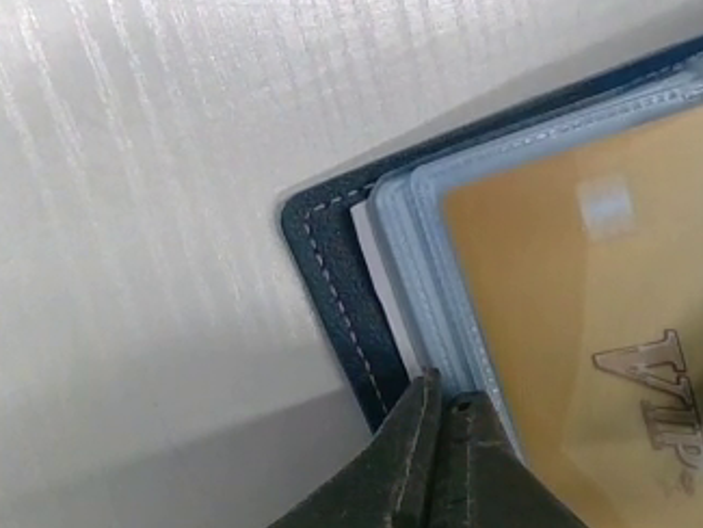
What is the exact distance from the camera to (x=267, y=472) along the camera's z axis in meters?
0.147

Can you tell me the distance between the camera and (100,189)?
0.134 meters

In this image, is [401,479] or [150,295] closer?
[401,479]

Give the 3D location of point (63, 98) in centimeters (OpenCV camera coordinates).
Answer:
(-4.1, -2.4, 13.1)

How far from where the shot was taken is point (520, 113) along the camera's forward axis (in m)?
0.151

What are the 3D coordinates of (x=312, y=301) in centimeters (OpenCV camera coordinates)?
(-0.6, 0.6, 14.5)

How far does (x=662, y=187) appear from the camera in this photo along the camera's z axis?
0.444ft

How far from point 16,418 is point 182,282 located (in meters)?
0.031

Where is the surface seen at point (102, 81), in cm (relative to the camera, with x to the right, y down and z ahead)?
(-3.6, -2.7, 13.2)

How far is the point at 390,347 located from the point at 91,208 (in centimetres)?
5.2

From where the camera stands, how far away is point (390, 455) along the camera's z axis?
4.25 inches

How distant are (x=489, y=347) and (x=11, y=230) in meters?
0.075

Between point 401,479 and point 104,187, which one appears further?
point 104,187

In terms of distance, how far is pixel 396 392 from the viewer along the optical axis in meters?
0.149

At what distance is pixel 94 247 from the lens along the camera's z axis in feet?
0.444

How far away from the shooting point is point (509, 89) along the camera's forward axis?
15.1 centimetres

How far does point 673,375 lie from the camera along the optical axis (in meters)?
0.141

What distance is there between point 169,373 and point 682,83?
9.7 cm

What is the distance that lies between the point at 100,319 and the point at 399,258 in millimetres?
47

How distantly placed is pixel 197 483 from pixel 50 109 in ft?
0.205
